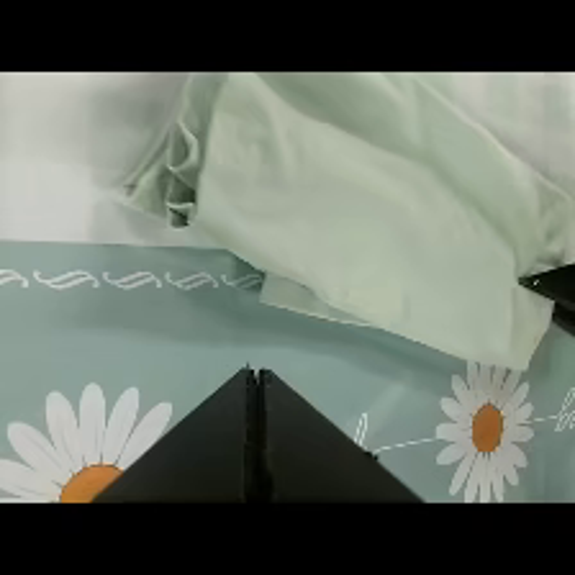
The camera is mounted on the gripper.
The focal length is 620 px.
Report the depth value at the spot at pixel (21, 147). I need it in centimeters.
Somewhere near 29.6 cm.
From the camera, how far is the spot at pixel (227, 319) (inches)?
Roughly 14.0 in from the viewpoint.
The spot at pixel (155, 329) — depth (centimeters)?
That's 33.2 cm.
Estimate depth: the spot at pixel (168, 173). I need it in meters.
Close to 0.335 m.
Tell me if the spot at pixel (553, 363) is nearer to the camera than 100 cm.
Yep
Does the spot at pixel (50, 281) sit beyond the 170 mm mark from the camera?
Yep
